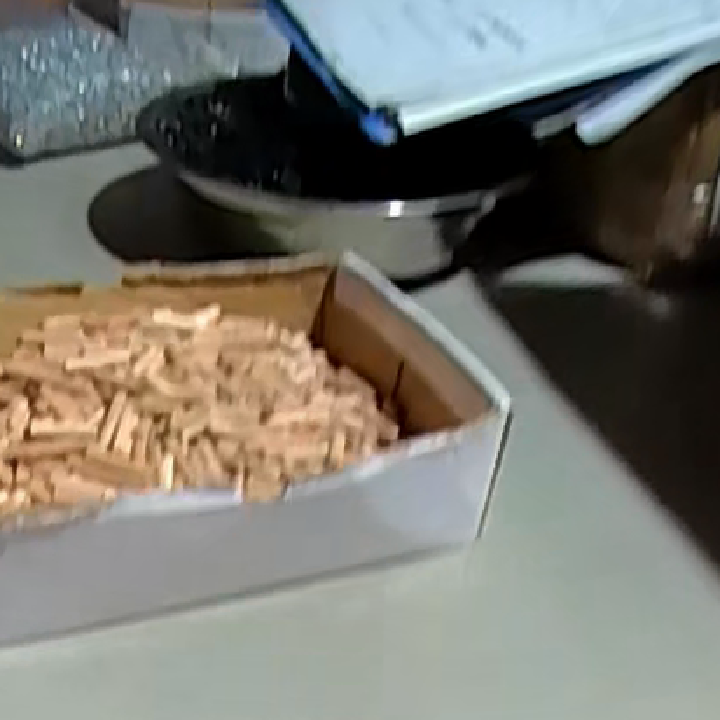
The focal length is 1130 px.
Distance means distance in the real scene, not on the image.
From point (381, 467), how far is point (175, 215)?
1.151ft

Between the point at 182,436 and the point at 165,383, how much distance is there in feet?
0.13

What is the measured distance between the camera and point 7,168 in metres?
0.90

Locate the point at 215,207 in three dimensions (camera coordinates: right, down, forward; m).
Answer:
(-0.089, -0.091, 0.708)

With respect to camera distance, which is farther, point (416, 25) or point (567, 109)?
point (416, 25)

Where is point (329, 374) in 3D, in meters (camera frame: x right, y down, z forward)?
(-0.016, 0.008, 0.574)

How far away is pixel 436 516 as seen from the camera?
47.1cm

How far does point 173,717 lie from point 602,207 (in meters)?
0.45

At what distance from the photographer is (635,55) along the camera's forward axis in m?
0.67

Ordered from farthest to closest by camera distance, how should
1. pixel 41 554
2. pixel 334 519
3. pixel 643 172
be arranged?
1. pixel 643 172
2. pixel 334 519
3. pixel 41 554

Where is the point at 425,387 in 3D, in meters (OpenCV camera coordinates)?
(0.029, 0.014, 0.545)

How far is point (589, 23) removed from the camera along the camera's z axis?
0.68 metres

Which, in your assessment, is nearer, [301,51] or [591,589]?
[591,589]

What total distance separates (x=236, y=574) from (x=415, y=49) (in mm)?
428

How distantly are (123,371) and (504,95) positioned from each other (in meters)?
0.26

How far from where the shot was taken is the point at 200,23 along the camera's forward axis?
102.2cm

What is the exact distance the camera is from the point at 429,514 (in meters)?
0.47

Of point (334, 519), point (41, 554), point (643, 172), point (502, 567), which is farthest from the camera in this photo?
point (643, 172)

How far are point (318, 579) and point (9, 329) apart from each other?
0.20 meters

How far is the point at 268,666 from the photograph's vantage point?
16.53 inches

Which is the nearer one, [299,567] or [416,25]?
[299,567]

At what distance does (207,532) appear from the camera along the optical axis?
0.41 meters

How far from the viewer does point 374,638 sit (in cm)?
43.9
